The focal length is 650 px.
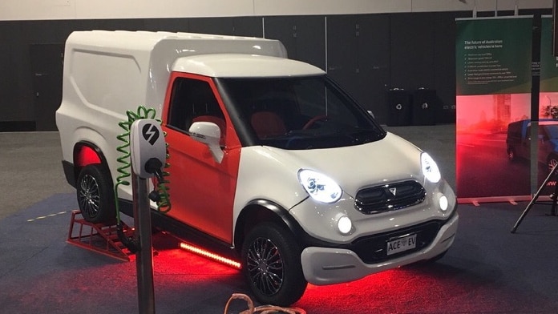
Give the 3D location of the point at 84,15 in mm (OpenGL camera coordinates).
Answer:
(-4184, 3045, -14039)

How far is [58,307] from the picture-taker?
4.29m

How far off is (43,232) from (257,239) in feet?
9.26

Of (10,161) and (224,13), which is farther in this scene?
(224,13)

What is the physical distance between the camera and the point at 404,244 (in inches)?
164

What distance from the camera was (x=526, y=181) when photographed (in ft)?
22.3

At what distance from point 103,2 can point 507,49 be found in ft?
32.3

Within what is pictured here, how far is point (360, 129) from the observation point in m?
4.79

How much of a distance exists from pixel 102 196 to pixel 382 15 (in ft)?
32.0

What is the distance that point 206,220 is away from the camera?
4.63 metres

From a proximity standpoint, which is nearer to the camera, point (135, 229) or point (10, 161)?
point (135, 229)

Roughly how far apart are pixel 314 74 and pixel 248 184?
1.19 m

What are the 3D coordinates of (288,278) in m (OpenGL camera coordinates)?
(0.06, -0.75, -4.00)

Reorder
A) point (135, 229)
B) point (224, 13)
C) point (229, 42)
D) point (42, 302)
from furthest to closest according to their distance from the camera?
point (224, 13) → point (229, 42) → point (42, 302) → point (135, 229)

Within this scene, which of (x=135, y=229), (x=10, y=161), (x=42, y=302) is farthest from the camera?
(x=10, y=161)

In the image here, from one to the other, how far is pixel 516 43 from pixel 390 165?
3.13 metres

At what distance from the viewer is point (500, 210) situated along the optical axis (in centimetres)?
652

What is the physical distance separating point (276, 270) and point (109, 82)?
2.28m

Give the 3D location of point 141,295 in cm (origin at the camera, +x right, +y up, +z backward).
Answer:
(-77, -77, -364)

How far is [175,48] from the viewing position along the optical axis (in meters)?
4.99

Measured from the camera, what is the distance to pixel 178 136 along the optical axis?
473 centimetres

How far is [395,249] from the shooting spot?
412cm

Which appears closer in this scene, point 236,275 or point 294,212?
point 294,212
